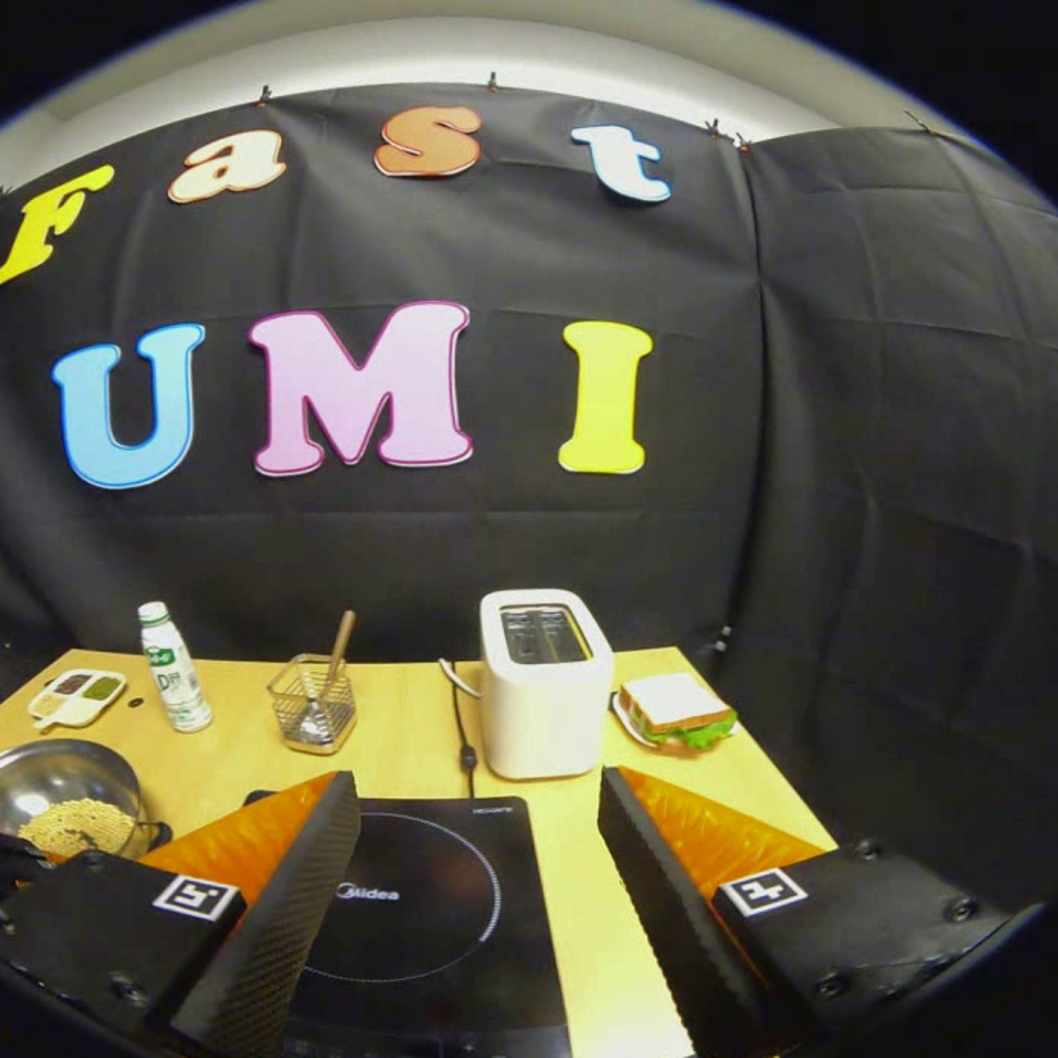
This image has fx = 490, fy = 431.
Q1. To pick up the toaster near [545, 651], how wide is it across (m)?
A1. 0.122 m

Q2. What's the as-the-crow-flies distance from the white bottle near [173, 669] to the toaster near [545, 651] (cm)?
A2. 47.2 cm

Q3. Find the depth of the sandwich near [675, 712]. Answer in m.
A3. 0.516 m

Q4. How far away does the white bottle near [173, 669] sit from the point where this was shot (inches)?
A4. 21.2 in

